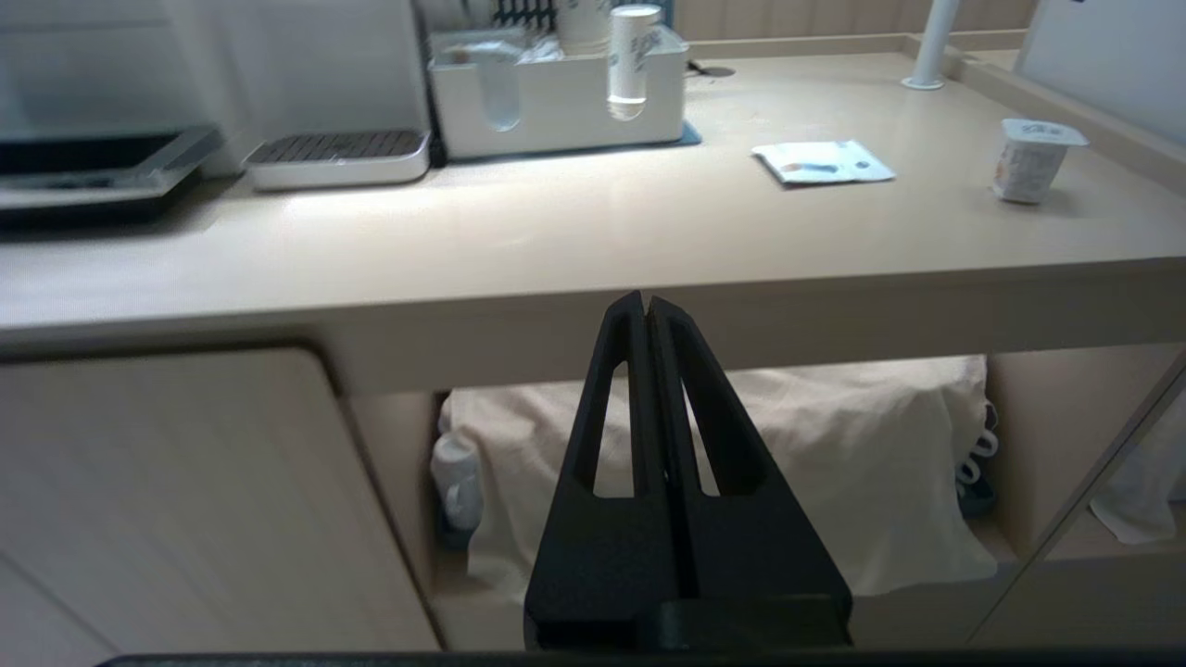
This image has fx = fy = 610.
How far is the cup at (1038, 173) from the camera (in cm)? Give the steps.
Real size ≈ 7.7 cm
Opposite edges: (1034, 204), (1047, 121)
Apparent size = sqrt((1047 - 1034)^2 + (204 - 121)^2) = 84 px
Distance = focal length * real size / apparent size = 610 * 7.7 / 84 = 55.9 cm
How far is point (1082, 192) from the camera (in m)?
0.599
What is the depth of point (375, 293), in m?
0.493
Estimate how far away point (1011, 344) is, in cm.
55.3
